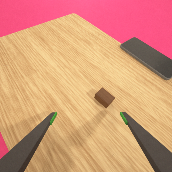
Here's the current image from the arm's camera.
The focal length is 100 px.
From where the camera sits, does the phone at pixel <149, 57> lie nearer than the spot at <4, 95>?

no

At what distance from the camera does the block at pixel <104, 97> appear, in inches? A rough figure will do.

roughly 7 inches

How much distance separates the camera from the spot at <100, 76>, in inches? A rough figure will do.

roughly 9 inches

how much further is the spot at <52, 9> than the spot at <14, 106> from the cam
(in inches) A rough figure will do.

roughly 8 inches

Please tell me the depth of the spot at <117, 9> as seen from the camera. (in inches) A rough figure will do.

roughly 17 inches

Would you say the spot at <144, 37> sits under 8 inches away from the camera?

no

